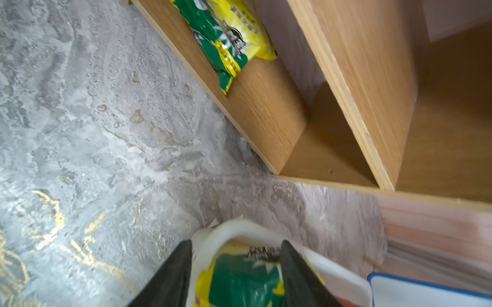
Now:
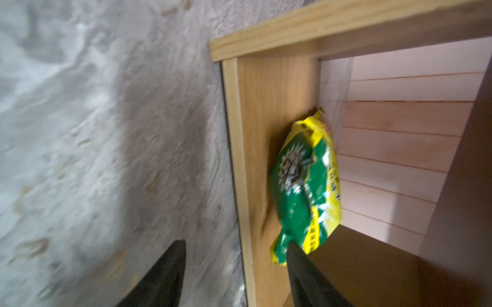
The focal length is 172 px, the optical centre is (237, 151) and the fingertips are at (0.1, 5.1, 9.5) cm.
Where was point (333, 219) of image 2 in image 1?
[251, 46]
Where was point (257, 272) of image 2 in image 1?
[238, 119]
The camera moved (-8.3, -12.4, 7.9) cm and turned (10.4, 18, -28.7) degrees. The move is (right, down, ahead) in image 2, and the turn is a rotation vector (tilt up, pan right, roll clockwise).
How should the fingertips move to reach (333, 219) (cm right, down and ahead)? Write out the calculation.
In image 1: (251, 46)
Lens distortion: small, but non-square pixels can throw off triangulation
Estimated depth ≈ 13.4 cm
Right of the camera ≈ 7.6 cm
Down from the camera ≈ 5.0 cm
Offset = (right, down, depth) − fingertips = (7.6, 5.0, 13.4) − (0.1, 5.1, 9.5) = (7.5, -0.1, 3.9) cm
Between the fingers? no
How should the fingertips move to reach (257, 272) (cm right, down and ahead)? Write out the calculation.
In image 1: (238, 119)
Lens distortion: small, but non-square pixels can throw off triangulation
Estimated depth ≈ 16.7 cm
Right of the camera ≈ 2.0 cm
Down from the camera ≈ 11.0 cm
Offset = (right, down, depth) − fingertips = (2.0, 11.0, 16.7) − (0.1, 5.1, 9.5) = (1.9, 5.9, 7.2) cm
Between the fingers? no
